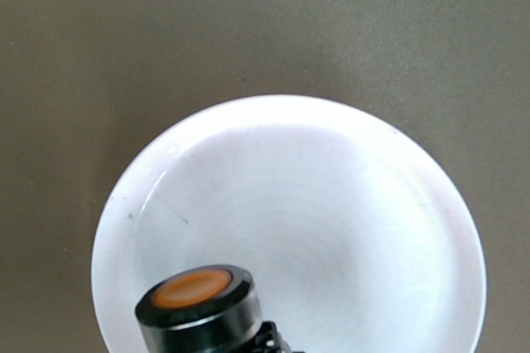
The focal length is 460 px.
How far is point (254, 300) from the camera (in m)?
0.134
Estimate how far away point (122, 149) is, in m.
0.229
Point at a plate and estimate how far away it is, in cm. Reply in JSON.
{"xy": [304, 191], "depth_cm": 22.0}
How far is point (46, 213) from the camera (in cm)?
24.1
